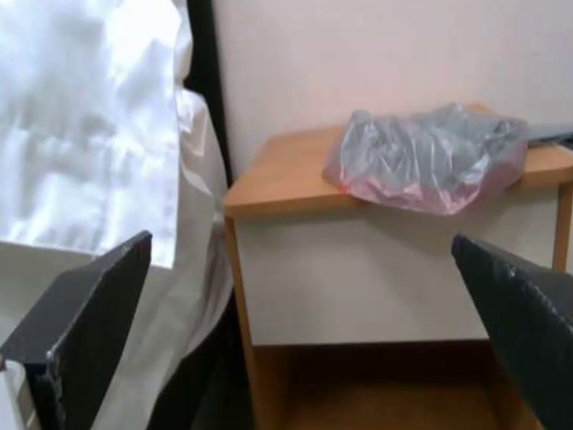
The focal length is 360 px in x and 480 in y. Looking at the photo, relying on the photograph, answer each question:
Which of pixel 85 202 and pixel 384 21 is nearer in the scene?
pixel 85 202

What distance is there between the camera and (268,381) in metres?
0.574

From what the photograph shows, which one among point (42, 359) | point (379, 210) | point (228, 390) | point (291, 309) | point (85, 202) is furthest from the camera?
point (228, 390)

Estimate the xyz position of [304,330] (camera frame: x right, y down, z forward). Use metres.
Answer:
(0.023, 0.114, 0.475)

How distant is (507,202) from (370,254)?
5.78 inches

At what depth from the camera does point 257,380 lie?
52.5 centimetres

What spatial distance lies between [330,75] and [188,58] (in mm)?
268

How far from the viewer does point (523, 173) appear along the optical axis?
0.367 meters

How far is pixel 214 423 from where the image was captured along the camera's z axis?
67.8 centimetres

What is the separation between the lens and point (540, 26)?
2.071 ft

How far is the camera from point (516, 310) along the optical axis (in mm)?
95

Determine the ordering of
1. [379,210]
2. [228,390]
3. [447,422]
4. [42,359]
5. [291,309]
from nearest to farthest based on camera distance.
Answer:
[42,359] < [379,210] < [291,309] < [447,422] < [228,390]

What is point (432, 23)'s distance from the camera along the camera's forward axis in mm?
655

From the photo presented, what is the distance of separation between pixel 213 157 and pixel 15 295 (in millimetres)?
458

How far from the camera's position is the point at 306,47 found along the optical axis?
2.291ft

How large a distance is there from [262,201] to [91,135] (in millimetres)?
247

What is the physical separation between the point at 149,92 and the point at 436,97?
62.0 cm

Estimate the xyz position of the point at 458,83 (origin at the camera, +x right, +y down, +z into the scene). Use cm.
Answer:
(30.9, -17.8, 67.3)

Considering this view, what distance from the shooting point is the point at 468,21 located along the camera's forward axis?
646 millimetres

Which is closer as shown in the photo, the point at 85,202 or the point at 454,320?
the point at 85,202

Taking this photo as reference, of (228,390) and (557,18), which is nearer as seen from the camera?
(557,18)

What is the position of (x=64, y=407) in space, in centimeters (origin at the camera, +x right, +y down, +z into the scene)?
(-4.7, 3.0, 7.2)

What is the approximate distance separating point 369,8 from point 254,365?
503 millimetres
